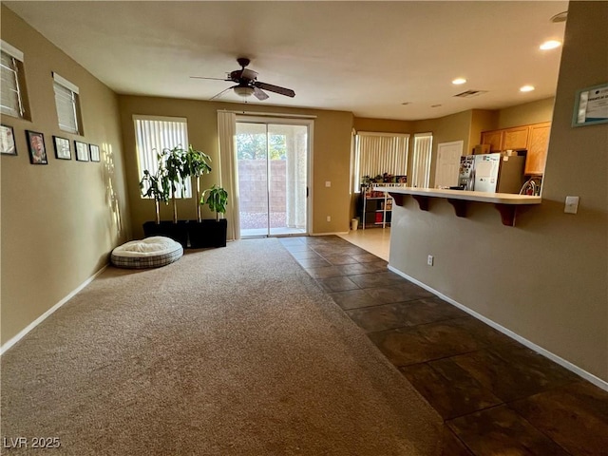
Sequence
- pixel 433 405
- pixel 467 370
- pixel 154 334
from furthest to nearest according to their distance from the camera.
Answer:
pixel 154 334, pixel 467 370, pixel 433 405

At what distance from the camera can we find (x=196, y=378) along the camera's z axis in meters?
1.86

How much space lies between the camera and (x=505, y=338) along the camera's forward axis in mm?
2369

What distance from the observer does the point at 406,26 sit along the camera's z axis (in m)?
2.44

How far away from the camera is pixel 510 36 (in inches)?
103

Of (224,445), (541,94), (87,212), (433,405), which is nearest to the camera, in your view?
(224,445)

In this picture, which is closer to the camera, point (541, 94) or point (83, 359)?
point (83, 359)

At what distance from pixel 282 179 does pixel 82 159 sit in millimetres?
3489

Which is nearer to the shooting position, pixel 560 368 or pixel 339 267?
pixel 560 368

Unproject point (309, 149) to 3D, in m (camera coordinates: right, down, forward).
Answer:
(0.11, -1.64, 5.86)

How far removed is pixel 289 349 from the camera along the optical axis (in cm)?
217

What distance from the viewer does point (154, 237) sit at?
4.58 m

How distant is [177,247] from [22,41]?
2.77m

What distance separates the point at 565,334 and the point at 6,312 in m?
4.14

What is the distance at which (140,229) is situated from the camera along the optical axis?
205 inches

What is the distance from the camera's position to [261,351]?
2139mm

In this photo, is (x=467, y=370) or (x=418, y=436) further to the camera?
(x=467, y=370)

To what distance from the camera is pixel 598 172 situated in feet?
5.89

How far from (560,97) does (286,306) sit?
9.10 ft

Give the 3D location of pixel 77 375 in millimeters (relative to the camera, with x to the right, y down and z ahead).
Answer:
(-1513, 986, 1875)

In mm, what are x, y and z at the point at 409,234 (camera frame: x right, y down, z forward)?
(1370, 80, 3633)

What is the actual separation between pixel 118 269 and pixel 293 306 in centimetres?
270

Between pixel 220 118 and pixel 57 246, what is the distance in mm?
3388
